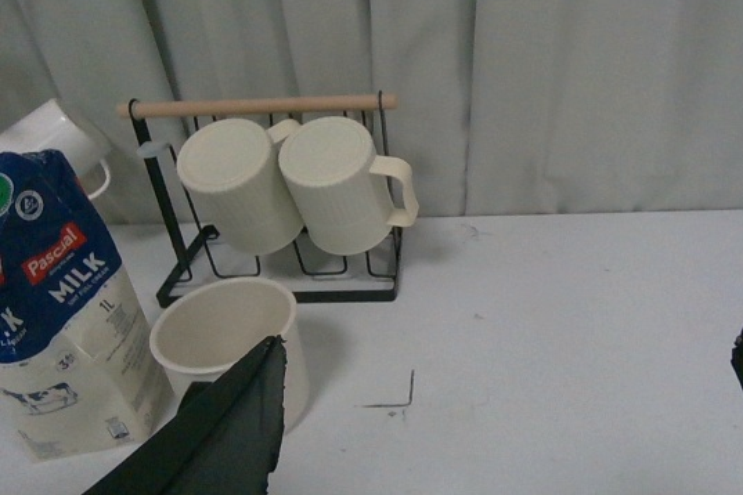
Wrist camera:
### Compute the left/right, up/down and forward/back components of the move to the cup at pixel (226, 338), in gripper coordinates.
left by 17.4 cm / down by 22.0 cm / forward by 23.8 cm

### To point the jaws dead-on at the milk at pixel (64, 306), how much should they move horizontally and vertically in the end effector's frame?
left by 23.0 cm / down by 13.6 cm

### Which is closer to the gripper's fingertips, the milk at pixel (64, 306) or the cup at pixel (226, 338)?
milk

